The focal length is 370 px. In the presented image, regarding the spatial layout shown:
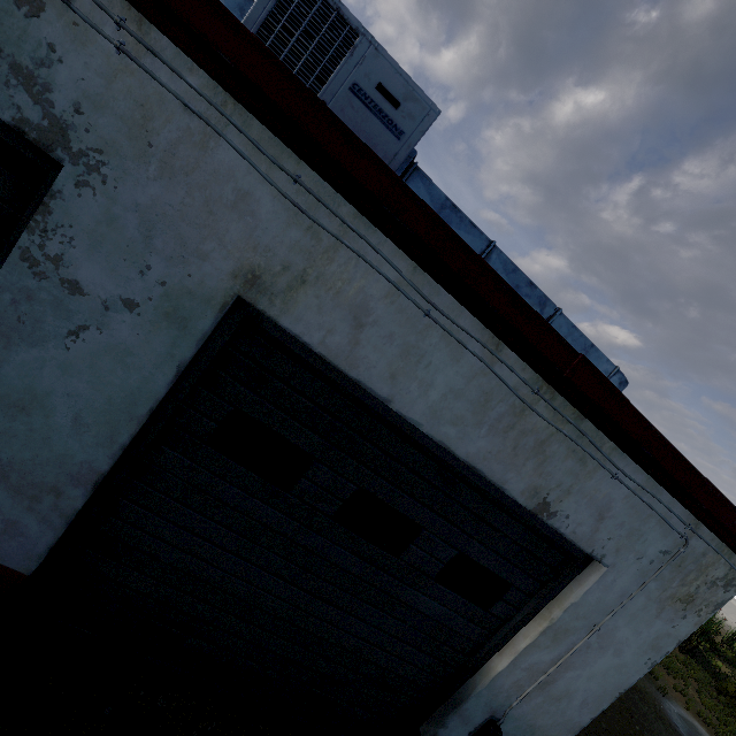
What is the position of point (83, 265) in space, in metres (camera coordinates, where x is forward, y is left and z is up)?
(1.97, 1.52, 0.55)

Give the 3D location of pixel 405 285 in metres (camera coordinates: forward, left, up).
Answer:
(2.22, -0.23, 0.50)

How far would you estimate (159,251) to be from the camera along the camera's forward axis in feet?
6.56

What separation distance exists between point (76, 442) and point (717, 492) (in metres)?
4.60

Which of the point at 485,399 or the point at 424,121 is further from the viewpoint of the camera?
the point at 424,121

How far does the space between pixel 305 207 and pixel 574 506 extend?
289 centimetres

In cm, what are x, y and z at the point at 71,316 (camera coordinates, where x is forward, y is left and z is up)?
(204, 164, 28)

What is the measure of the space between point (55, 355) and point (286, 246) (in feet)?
4.74

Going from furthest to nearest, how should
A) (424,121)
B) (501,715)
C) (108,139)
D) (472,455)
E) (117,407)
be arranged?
(501,715) → (424,121) → (472,455) → (117,407) → (108,139)

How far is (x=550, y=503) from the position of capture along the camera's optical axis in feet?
9.27

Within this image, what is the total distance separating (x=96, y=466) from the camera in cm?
229

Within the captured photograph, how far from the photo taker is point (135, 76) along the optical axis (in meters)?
1.77

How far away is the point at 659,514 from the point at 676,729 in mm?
15875

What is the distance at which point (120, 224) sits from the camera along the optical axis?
1.94 m

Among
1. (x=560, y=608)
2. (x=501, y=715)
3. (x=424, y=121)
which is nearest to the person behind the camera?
(x=424, y=121)

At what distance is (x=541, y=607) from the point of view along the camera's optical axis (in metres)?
3.29

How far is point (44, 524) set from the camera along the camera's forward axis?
2355 millimetres

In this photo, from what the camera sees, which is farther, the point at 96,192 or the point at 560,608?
the point at 560,608

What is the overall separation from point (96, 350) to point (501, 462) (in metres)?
2.70

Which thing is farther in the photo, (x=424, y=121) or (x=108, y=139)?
(x=424, y=121)

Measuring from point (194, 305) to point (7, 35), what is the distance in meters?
1.39

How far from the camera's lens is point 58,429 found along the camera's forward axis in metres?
2.20

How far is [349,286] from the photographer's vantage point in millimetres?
2178
